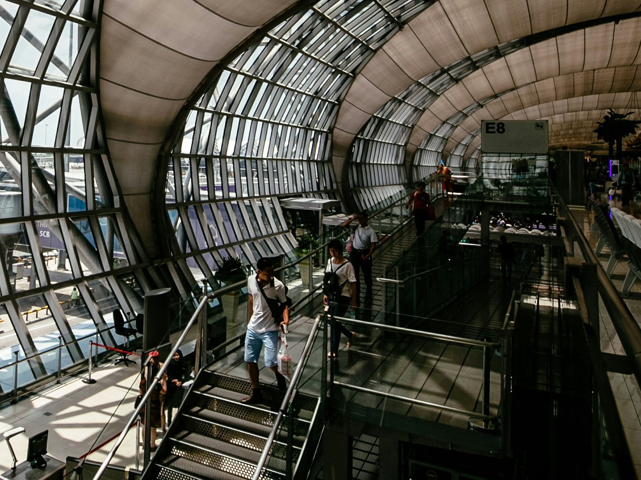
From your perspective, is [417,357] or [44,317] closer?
[417,357]

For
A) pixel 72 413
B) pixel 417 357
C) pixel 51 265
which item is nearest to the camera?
pixel 417 357

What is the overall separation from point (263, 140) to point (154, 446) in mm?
29265

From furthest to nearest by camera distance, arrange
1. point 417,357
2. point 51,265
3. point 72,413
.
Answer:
point 51,265 > point 72,413 > point 417,357

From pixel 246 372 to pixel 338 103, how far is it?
124 ft

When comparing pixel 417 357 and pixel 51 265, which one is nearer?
pixel 417 357

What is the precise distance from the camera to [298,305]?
12.6 m

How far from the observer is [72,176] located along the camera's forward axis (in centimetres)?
1936

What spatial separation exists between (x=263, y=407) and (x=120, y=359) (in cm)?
932

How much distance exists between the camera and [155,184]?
76.1 feet

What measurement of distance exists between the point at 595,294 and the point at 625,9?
1635 inches

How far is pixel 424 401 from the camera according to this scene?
9.11m

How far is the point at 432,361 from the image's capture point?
364 inches

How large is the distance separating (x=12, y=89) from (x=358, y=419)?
11.8 meters

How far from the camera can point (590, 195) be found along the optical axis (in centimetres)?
4201

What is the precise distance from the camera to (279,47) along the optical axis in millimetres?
31274

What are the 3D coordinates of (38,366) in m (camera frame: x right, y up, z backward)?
(-6.30, -2.87, -15.12)

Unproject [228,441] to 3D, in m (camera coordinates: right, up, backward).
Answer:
(-1.21, -2.38, -8.91)

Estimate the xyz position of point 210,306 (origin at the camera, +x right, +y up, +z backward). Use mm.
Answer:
(-1828, -1024, -11382)

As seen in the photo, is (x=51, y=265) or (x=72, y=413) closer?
(x=72, y=413)

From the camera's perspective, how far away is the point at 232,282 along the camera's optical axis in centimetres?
1751

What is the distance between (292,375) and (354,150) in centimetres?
5008

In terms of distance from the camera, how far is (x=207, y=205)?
97.9 feet
